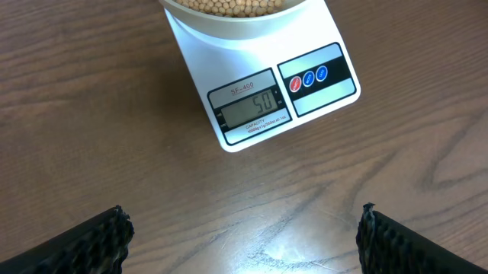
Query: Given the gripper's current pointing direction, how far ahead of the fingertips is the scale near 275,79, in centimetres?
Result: 16.7 centimetres
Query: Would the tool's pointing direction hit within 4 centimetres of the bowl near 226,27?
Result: no
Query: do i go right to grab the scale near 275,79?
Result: yes
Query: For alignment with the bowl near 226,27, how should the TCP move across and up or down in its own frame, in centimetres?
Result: 1.3 centimetres left; 6.5 centimetres up
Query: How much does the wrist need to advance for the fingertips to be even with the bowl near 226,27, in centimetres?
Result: 11.0 centimetres
